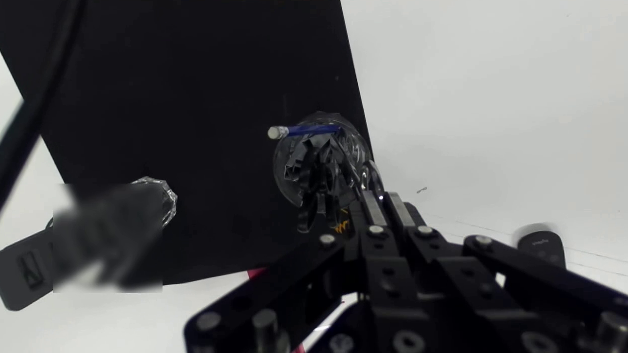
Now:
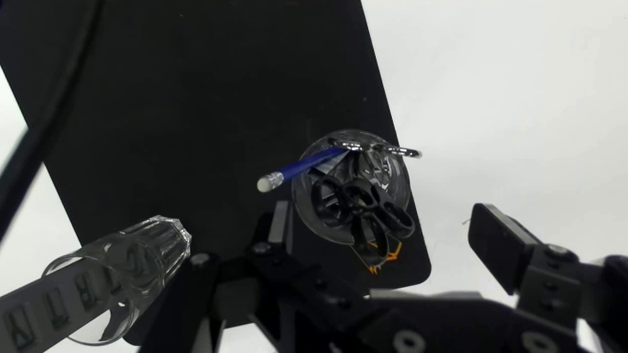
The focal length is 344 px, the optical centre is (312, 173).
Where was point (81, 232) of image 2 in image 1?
[74, 189]
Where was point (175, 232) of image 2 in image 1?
[162, 192]
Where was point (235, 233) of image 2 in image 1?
[217, 194]
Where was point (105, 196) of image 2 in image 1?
[96, 157]
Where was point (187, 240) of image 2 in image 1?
[173, 200]
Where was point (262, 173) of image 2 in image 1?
[242, 141]
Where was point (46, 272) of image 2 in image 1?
[49, 224]
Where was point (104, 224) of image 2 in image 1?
[95, 183]
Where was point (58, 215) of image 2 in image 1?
[51, 174]
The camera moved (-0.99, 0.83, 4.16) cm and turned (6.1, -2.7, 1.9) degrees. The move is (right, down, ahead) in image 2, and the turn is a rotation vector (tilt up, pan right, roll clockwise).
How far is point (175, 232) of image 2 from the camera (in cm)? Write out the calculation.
In image 1: (162, 192)
Lens distortion: small
Corrected for the turn = (162, 192) rotated by (-6.1, 2.7, -1.9) degrees = (181, 233)
Disparity in x = 181 - 175 = 6 px, too small to triangulate
Estimated depth ≈ 36.6 cm
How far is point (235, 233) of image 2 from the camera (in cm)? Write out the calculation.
In image 1: (217, 194)
Lens distortion: small
Corrected for the turn = (217, 194) rotated by (-6.1, 2.7, -1.9) degrees = (235, 234)
Disparity in y = 234 - 233 = 1 px, too small to triangulate
Estimated depth ≈ 37.6 cm
